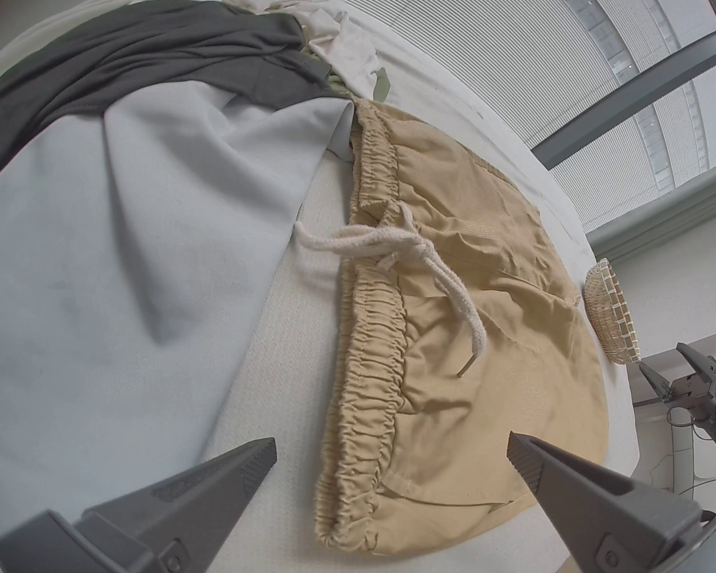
Question: How far off is the spot at pixel column 175, row 408 from whoever took this picture in centimeters? Answer in JSON.
Answer: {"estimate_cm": 7.6}

Question: how far is the spot at pixel column 284, row 351 from the spot at pixel column 249, row 345 in real life
(Unit: centimeters) Answer in JSON.
Answer: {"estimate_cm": 1.7}

Question: What's the depth to the spot at pixel column 284, row 351 in centimeters? Answer in JSON.
Answer: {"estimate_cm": 11.7}

